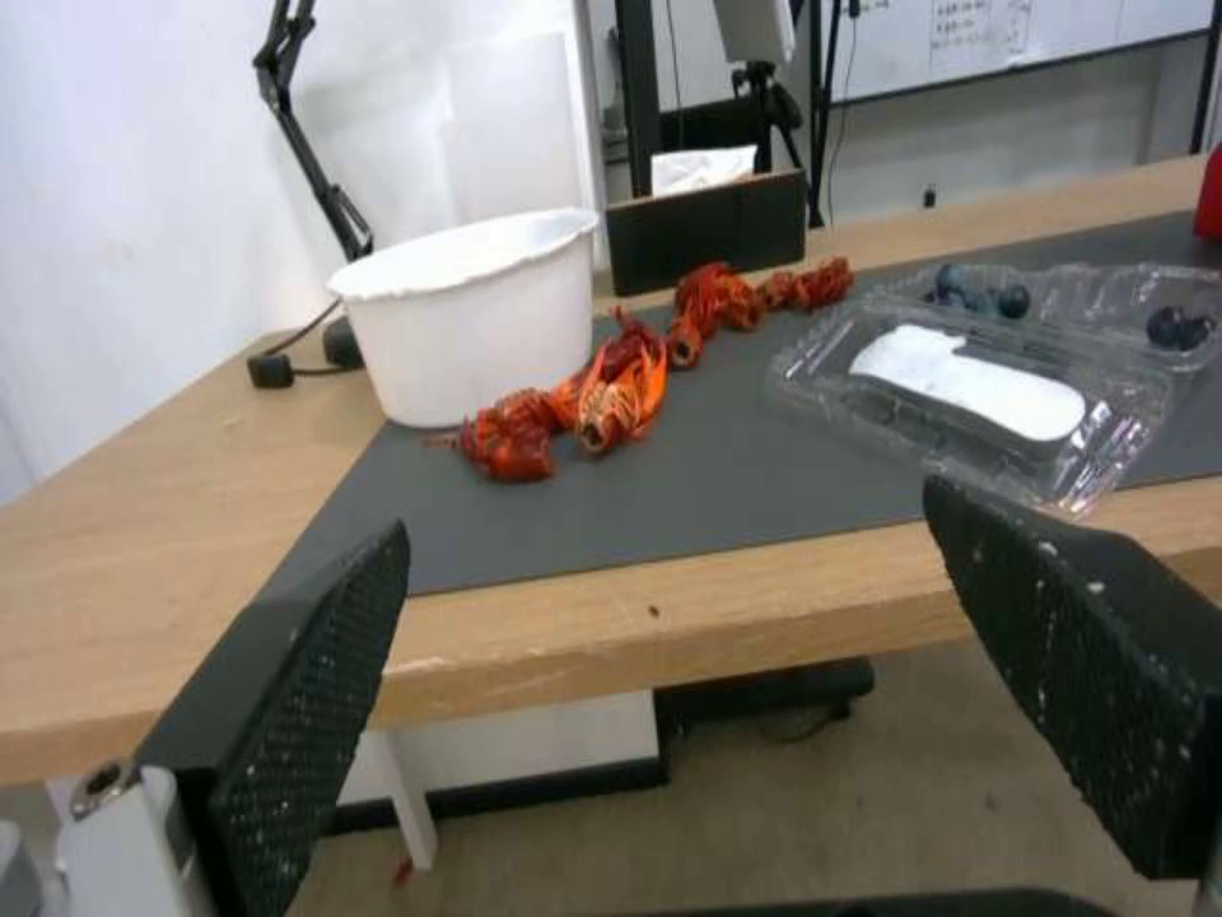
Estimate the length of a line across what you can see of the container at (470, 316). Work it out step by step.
True size ≈ 18.3 cm
Endpoints: (364, 358), (591, 269)
Apparent size = √((591 − 364)² + (358 − 269)²) = 244 px
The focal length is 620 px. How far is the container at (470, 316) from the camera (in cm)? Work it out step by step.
Depth = focal length × true size / apparent size = 620 × 18.3 / 244 = 46.5 cm
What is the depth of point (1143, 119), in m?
2.91
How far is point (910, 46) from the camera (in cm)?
244.6
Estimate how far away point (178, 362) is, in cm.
88.9
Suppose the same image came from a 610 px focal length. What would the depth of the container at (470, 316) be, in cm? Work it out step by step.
Depth = focal length × true size / apparent size = 610 × 18.3 / 244 = 45.8 cm
